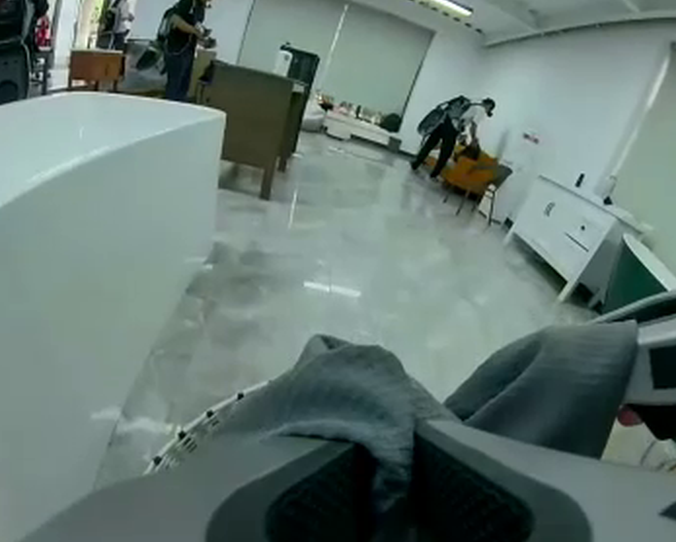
Question: Distance of the point at column 501, row 45 relative to the point at column 614, row 110, in m? Round it.
Answer: Best guess: 3.0m.

Question: Work out how far the point at column 320, row 271 is from the camera's viewpoint. Measure in m. Round it.
Answer: It's roughly 1.3m from the lens.

Question: Quick one: the point at column 263, row 217 or the point at column 332, row 207, which is farther out from the camera?
Answer: The point at column 332, row 207.

Question: what is distance of the point at column 501, row 45 to the camera
Measure in m. Round it.
Answer: 3.8m.

